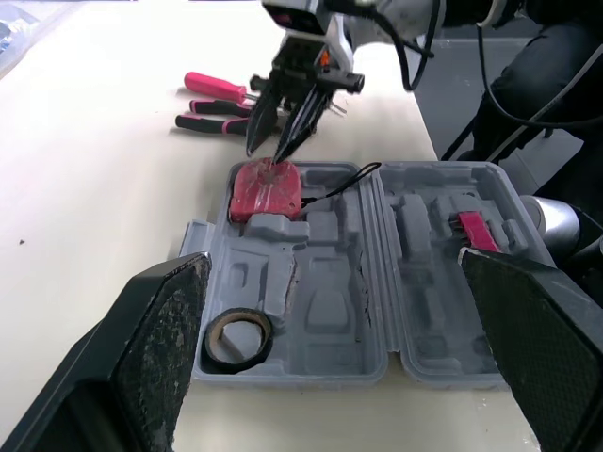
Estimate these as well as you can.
nearer to lens (pixel <349, 82> / pixel <452, 296>): Pixel <452, 296>
pixel <294, 241> range from camera: 11.0 inches
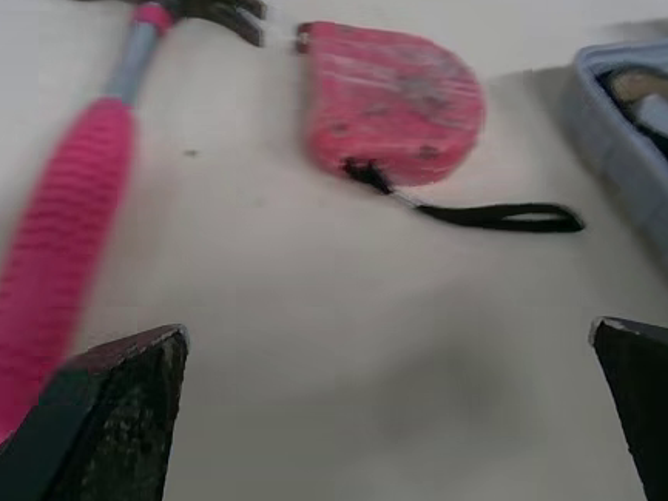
nearer to lens (pixel <307, 43> / pixel <647, 342>): Pixel <647, 342>
pixel <337, 241> range from camera: 6.4 inches
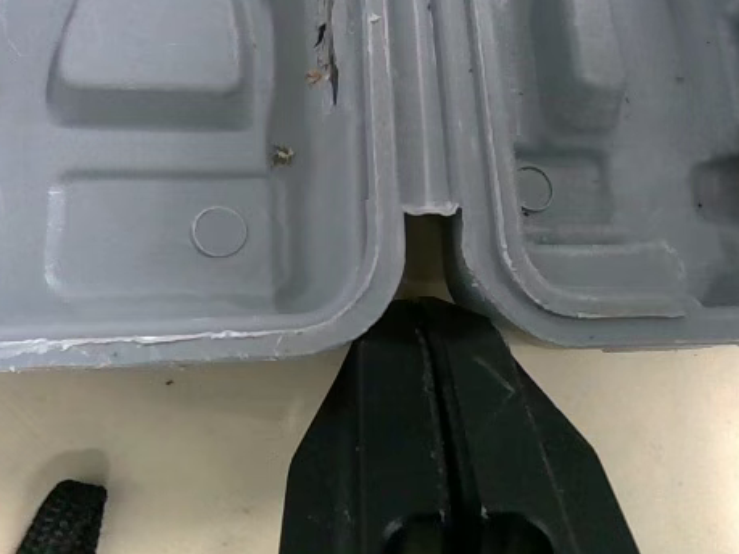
nearer to lens (pixel <187, 181> / pixel <406, 358>): Pixel <406, 358>
pixel <731, 488> range from camera: 4.3 inches
